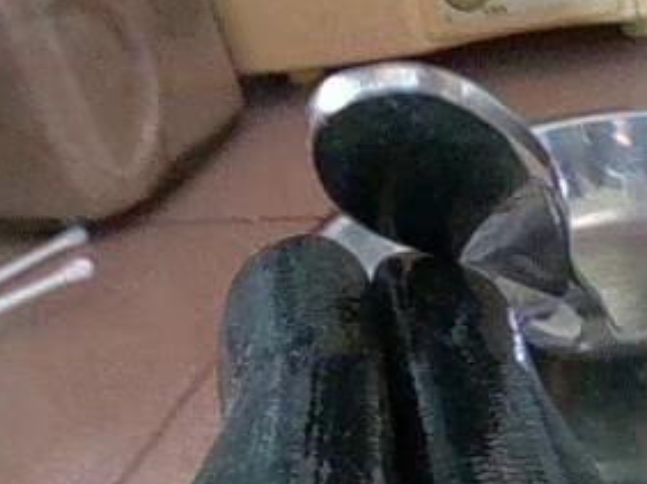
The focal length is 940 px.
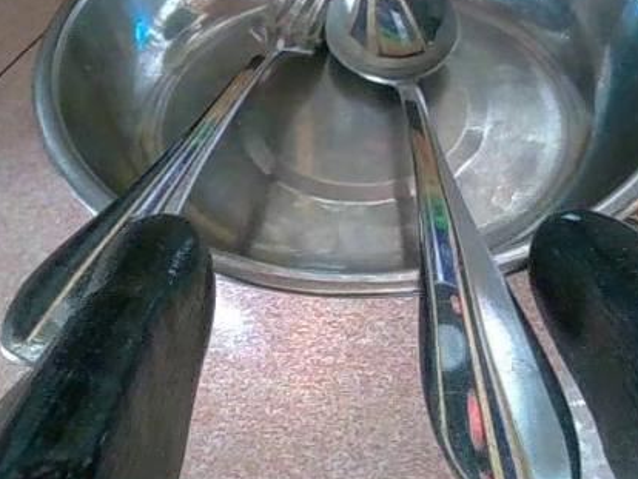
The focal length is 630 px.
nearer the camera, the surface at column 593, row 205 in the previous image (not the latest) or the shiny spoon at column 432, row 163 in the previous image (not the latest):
The shiny spoon at column 432, row 163 in the previous image (not the latest).
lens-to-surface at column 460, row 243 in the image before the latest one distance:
97 mm.
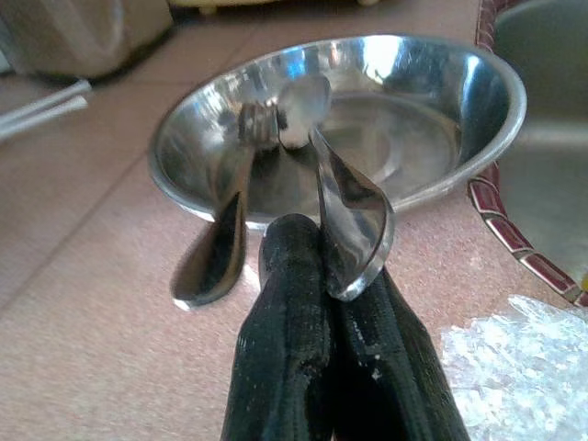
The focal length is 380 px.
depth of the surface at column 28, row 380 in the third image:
144 mm.
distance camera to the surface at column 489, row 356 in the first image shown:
76 mm.
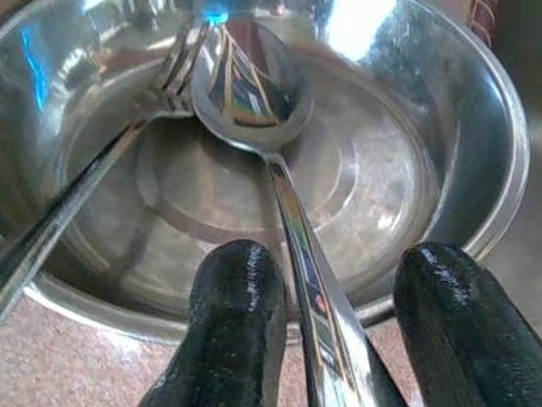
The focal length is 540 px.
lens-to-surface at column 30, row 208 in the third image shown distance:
214 mm.
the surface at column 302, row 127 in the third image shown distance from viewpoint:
207 mm.
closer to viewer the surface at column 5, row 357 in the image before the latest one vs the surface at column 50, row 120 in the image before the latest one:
The surface at column 5, row 357 in the image before the latest one.
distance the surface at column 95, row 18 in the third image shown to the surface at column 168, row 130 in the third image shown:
154 mm.
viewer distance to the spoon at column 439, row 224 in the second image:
117 mm.
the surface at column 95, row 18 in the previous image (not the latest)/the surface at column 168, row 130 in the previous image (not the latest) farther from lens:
The surface at column 95, row 18 in the previous image (not the latest).
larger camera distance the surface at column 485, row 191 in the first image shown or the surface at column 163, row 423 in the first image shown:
The surface at column 163, row 423 in the first image shown.
